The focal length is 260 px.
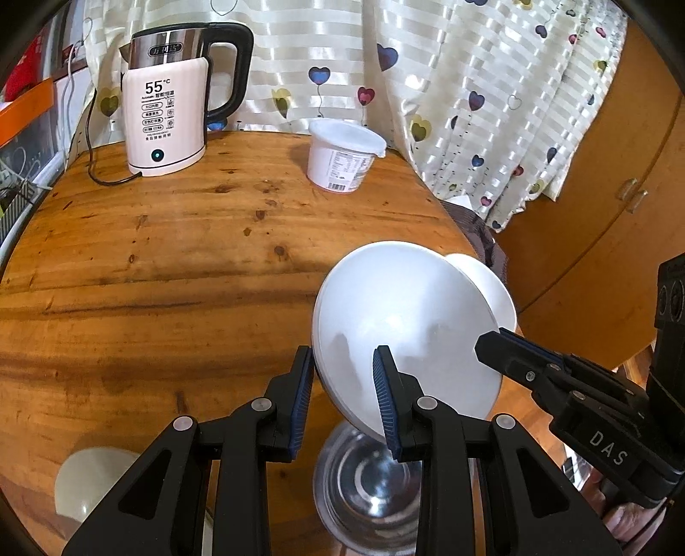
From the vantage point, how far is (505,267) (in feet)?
2.348

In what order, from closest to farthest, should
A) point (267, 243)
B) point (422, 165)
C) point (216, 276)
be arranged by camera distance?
point (216, 276), point (267, 243), point (422, 165)

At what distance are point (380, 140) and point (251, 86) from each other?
279 millimetres

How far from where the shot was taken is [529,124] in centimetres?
53.5

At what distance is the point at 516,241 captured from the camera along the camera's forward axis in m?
0.859

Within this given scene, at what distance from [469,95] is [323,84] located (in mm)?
432

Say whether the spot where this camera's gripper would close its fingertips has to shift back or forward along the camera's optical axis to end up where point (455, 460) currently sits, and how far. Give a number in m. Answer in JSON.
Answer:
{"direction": "back", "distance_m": 0.078}

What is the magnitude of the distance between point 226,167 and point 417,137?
1.657ft

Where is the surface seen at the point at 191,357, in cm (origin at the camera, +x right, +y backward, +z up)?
(-12.6, -19.1, -6.0)

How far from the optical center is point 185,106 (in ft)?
0.843

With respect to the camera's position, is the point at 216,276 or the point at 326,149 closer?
the point at 216,276

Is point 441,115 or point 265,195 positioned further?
point 441,115

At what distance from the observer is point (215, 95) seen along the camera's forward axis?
33.5 cm

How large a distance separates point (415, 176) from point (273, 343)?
468 millimetres

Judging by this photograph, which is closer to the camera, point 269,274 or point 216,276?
point 216,276

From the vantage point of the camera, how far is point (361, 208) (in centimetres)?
38.0

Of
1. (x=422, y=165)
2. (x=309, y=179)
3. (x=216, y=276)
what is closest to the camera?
(x=216, y=276)

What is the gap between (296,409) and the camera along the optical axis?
78mm

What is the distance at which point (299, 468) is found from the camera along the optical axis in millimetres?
166

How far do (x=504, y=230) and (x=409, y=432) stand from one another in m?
1.082

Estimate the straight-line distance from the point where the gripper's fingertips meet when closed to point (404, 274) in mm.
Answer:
62

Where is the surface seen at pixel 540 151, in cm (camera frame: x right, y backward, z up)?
(64.8, -58.4, 44.0)

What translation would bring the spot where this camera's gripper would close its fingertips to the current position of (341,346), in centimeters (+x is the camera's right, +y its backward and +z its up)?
(0.0, 0.4, 0.5)

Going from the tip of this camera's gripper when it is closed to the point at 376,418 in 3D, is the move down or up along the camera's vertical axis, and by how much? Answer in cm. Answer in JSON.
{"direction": "down", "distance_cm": 2.6}

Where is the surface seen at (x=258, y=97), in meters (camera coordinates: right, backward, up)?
(-0.162, -0.403, 0.375)

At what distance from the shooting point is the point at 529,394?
0.864 ft

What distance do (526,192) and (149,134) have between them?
3.355 ft
